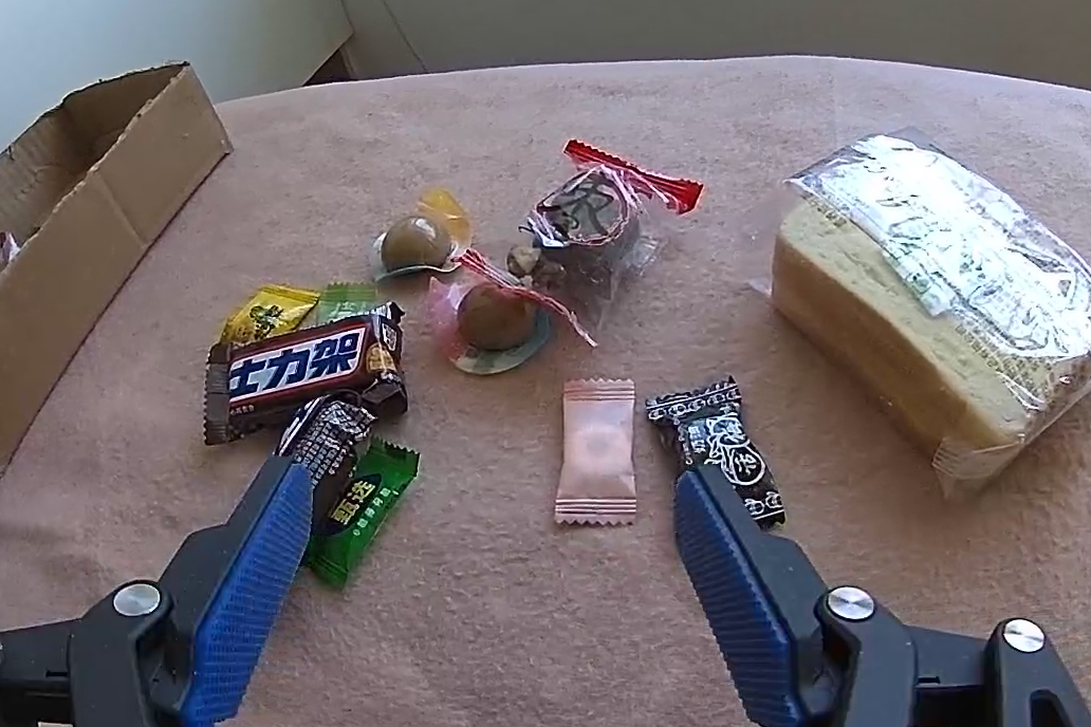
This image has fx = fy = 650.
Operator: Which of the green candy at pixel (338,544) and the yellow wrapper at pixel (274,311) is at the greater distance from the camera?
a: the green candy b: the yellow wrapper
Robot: b
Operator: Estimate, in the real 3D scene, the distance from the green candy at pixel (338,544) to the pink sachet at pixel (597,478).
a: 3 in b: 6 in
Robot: a
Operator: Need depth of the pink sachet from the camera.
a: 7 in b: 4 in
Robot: a
